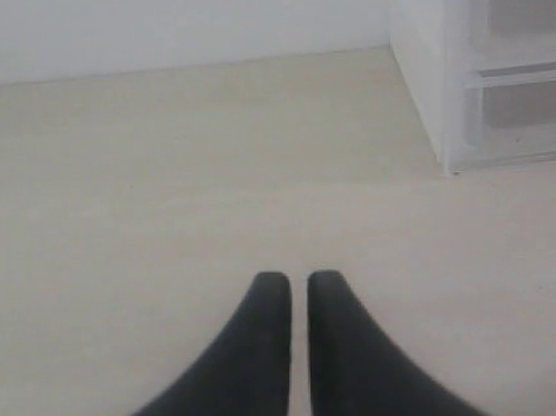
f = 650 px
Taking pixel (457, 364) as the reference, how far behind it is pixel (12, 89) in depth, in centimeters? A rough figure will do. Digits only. 33
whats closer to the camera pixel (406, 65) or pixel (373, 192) pixel (373, 192)
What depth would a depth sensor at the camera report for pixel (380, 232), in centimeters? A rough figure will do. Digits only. 42
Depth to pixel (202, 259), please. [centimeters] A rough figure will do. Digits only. 42
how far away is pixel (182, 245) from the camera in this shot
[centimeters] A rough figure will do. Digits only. 43
